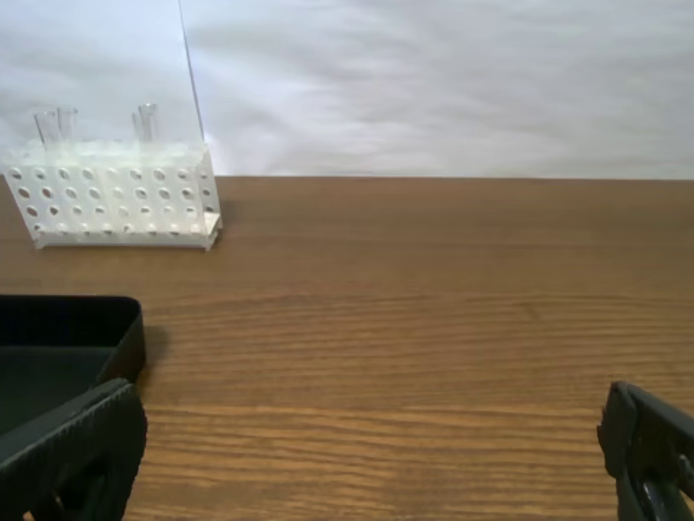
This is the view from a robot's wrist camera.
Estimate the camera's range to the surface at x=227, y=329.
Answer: 37.8 cm.
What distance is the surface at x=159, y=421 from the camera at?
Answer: 30.4 cm.
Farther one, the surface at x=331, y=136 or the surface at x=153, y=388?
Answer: The surface at x=331, y=136.
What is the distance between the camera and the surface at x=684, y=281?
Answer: 41.9 cm.
